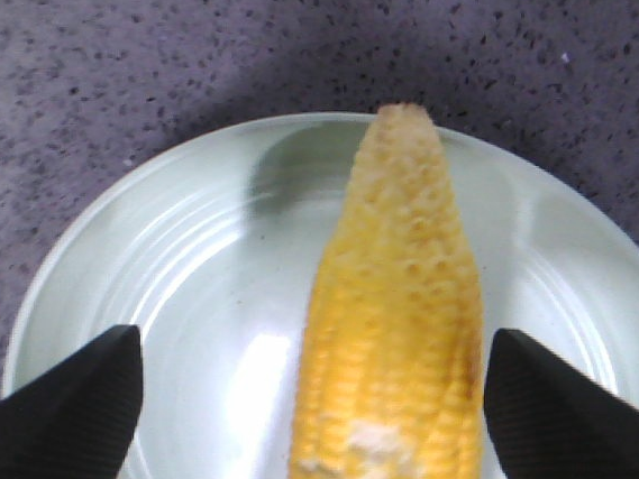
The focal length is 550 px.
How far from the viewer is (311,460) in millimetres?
103

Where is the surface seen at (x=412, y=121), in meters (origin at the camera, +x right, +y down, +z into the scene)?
(0.019, -0.025, 0.116)

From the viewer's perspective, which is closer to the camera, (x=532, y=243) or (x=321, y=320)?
(x=321, y=320)

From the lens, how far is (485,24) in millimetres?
146

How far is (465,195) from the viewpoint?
14.1 centimetres

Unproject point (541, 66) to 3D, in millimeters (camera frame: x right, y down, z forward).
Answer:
(58, -45, 146)

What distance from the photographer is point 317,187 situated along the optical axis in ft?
0.495

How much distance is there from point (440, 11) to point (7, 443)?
13.5 centimetres

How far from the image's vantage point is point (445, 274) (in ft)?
0.338

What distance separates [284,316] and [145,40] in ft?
0.295

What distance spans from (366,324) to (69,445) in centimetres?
5.2

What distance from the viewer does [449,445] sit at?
10.2 centimetres

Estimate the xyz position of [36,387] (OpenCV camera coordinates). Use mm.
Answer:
(-44, 23, 88)

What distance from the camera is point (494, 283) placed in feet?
0.499

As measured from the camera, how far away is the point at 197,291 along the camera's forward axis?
0.545ft

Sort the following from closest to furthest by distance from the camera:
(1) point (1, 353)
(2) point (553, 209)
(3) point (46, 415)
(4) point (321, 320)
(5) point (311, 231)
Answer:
(3) point (46, 415) < (4) point (321, 320) < (2) point (553, 209) < (5) point (311, 231) < (1) point (1, 353)

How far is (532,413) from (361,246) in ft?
0.140

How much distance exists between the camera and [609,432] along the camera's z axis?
8.0cm

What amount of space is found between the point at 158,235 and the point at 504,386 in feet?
0.325

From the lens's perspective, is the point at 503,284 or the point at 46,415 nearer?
the point at 46,415

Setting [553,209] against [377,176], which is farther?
[553,209]

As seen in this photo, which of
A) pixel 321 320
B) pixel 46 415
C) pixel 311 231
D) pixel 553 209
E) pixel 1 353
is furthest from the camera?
pixel 1 353

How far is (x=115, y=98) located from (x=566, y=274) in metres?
0.136
